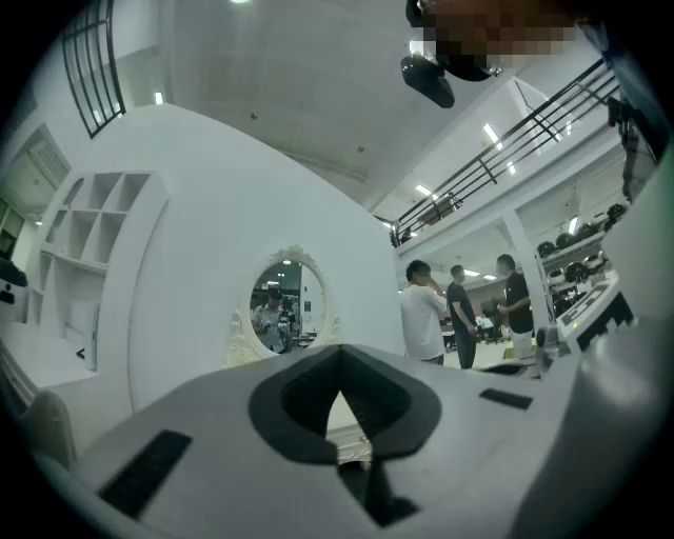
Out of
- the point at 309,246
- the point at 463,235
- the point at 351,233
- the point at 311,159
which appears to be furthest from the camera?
the point at 311,159

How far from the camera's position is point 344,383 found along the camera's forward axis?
9.3cm

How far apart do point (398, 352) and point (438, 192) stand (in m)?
3.414

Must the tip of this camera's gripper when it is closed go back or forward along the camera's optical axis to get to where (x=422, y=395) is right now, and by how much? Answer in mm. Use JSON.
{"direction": "back", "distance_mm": 64}

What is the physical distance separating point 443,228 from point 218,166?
3.319m

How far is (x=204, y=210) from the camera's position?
805 millimetres

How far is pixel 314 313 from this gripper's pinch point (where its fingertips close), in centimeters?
88.9

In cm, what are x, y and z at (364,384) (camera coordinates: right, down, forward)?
(1.5, 6.3, 7.4)

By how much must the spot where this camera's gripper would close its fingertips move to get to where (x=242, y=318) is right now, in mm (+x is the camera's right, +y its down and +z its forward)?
(-502, 209, 622)

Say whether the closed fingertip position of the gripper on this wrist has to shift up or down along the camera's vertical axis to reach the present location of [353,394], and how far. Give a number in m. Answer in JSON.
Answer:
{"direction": "down", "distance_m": 0.024}

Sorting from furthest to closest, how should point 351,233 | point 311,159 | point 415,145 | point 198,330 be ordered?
point 311,159 > point 415,145 > point 351,233 > point 198,330

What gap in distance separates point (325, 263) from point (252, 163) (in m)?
1.010

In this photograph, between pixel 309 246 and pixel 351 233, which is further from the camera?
pixel 351 233

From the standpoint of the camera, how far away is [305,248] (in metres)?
1.035

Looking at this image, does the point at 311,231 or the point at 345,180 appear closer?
the point at 311,231

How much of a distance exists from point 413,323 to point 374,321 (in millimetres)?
434

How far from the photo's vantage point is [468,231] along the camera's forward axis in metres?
2.288

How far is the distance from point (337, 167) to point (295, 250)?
13.970 ft

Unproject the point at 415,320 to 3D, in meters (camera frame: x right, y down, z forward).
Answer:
(0.678, 0.460, 1.271)

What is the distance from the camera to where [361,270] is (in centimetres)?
119.9

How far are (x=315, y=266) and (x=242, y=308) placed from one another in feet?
1.603

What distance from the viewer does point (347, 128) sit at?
3.065 metres

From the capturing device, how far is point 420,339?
1.222 meters

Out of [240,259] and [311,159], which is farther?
[311,159]

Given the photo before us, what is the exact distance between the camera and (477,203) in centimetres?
207.9

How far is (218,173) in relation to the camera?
0.899m

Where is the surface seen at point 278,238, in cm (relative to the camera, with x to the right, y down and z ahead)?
(-38.1, -19.1, 97.3)
